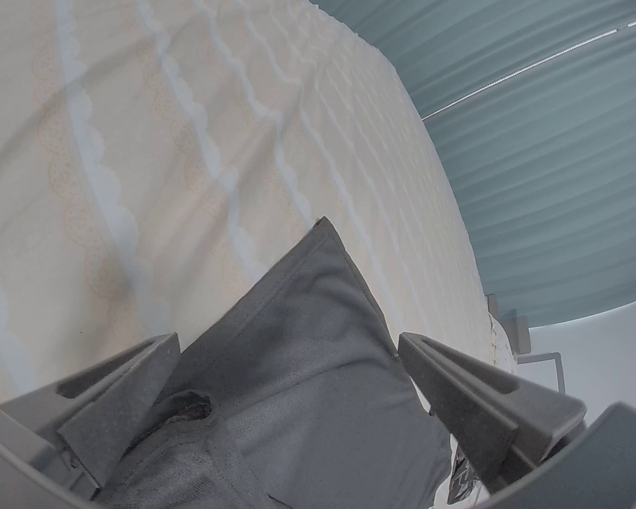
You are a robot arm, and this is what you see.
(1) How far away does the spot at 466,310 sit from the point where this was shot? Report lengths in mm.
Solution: 746 mm.
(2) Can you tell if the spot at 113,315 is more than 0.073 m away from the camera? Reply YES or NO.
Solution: YES.
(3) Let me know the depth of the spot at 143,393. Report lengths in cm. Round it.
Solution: 6 cm.
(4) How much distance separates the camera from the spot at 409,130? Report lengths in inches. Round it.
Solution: 27 in.
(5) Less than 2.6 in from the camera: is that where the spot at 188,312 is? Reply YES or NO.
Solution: NO.
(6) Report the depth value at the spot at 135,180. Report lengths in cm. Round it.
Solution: 11 cm.
